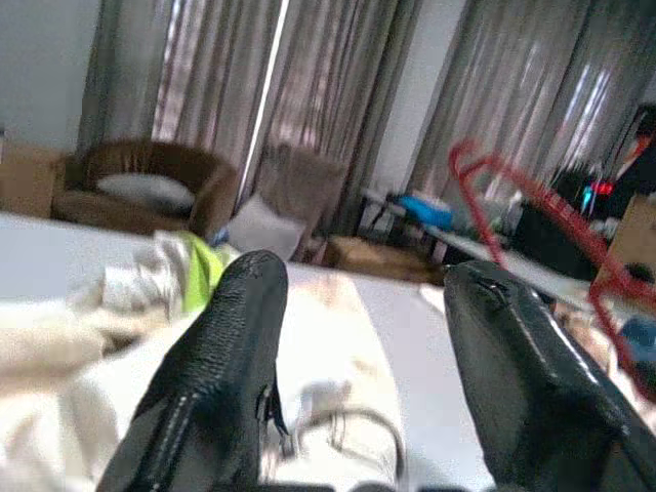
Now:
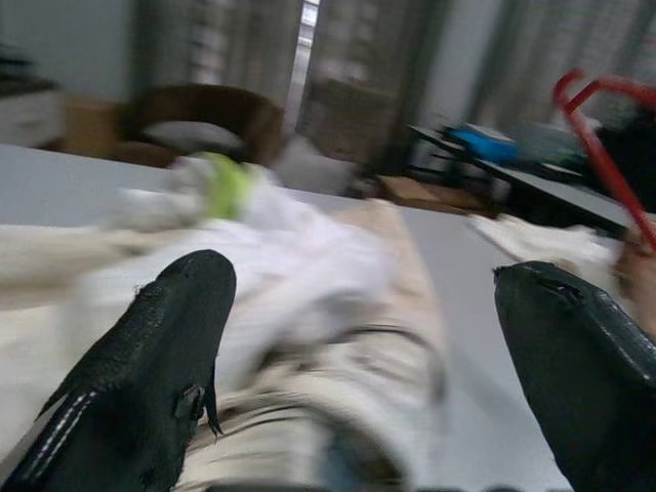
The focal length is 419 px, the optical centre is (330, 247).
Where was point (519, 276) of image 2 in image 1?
on the gripper
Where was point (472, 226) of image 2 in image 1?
[418, 294]
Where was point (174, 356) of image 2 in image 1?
on the gripper
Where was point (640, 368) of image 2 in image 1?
on the gripper
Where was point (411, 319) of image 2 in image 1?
[374, 399]
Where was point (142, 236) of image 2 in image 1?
[124, 319]
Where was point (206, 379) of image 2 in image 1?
on the gripper
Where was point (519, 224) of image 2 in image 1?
hidden
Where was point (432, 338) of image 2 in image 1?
[390, 416]
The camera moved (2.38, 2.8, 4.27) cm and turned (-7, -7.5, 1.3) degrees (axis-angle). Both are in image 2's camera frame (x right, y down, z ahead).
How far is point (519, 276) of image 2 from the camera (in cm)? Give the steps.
Match in image 1: it moves with the camera, so can't triangulate
Estimated depth: about 8.8 cm
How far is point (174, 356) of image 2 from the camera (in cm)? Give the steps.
Match in image 1: it moves with the camera, so can't triangulate
Estimated depth: about 7.0 cm
